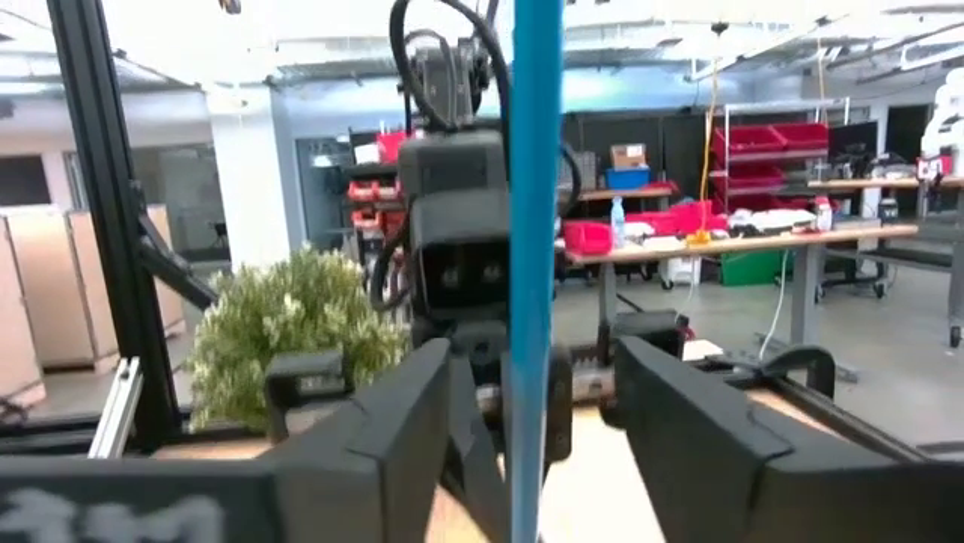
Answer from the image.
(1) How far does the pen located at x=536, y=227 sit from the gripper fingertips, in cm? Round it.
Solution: 4 centimeters.
